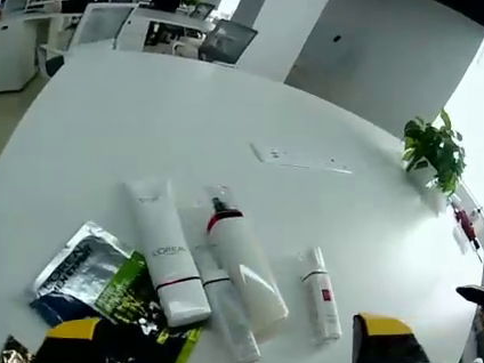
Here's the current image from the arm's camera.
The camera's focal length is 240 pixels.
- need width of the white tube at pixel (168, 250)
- 4.3 cm
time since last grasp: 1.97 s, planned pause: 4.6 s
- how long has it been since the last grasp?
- 1.97 s
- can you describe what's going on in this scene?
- a big white table in an office holds a group of cosmetic-looking tubes and bottles, with some shiny packets beside them. there's a leafy green plant off to the right and desks with mesh-backed chairs in the background. black and yellow gripper parts show at the bottom edge.
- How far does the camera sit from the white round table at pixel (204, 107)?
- 50.6 cm
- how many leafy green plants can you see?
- there's one leafy green plant.
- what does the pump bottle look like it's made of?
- plastic
